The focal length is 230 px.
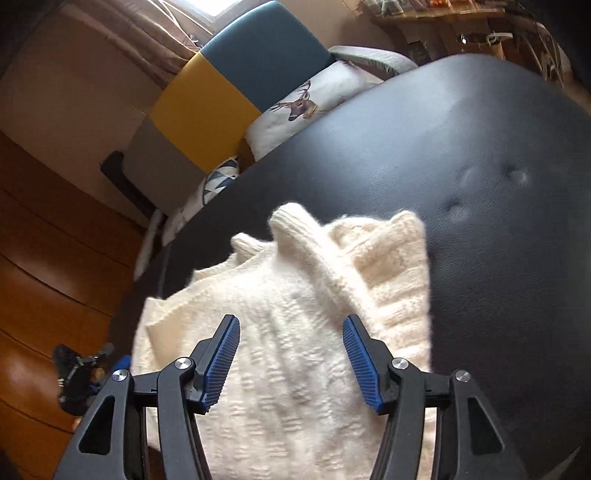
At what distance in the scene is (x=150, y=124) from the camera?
2.517 feet

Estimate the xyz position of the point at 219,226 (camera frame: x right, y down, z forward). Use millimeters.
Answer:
(-132, -57, 409)

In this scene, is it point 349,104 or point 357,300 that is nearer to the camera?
point 357,300

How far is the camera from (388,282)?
0.15 m

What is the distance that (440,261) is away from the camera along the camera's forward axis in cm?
15.1

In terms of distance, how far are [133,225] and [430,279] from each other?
181.5 centimetres

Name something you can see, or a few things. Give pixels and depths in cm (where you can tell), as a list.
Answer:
- white cushion (314, 100): 57.7 cm
- black leather-look seat (480, 185)
- cream sweater (296, 332)

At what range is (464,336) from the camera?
117mm

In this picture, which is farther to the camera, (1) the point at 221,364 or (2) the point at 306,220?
(2) the point at 306,220

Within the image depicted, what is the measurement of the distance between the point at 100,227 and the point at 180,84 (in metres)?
1.11

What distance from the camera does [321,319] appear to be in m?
0.15

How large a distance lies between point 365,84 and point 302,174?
0.48 metres

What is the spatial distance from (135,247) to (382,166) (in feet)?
5.48

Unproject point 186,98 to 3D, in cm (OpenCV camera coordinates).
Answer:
(-43.1, -65.9, 70.0)

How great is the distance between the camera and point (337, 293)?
0.14 meters

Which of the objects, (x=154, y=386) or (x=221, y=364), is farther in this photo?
(x=221, y=364)

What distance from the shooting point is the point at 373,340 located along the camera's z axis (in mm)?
90

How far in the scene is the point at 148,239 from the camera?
971 mm
